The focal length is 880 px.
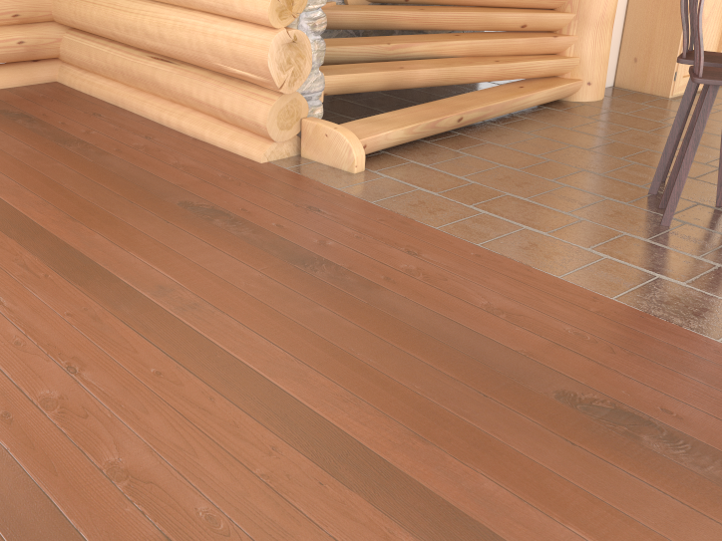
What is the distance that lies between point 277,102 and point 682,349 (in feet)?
10.2

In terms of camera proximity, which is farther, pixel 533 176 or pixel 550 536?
pixel 533 176

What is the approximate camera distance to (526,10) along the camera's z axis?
7.75 metres

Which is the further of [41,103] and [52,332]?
[41,103]

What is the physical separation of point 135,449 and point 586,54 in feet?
20.0

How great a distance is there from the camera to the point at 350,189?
5.53 metres

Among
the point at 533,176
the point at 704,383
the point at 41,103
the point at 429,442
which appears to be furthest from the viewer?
the point at 41,103

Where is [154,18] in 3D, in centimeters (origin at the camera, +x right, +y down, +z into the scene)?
(-155, -189, 653)

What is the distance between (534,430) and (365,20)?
4970mm

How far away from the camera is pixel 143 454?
116 inches

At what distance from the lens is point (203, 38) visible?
607cm

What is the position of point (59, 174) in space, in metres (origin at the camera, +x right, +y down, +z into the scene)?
(-1.93, -0.61, 5.54)

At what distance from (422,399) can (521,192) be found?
2.57 meters

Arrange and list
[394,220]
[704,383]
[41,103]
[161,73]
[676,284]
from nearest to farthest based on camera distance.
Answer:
[704,383] → [676,284] → [394,220] → [161,73] → [41,103]

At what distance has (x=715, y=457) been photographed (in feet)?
10.3

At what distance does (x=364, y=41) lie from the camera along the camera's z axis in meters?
7.15

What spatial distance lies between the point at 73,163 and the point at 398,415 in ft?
11.3

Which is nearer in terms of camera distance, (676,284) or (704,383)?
(704,383)

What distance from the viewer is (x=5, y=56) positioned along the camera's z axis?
7505mm

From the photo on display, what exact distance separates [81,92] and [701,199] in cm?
506

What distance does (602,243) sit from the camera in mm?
4904

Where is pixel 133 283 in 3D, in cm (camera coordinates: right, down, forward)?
(-108, 6, 415)

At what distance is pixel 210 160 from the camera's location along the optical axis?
5938 mm
